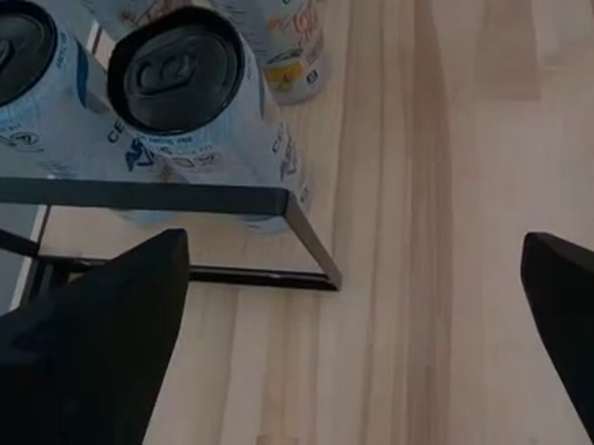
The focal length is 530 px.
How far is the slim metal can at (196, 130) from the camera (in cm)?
20.9
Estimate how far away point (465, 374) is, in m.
0.323
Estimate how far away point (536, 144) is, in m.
0.374
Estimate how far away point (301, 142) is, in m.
0.351
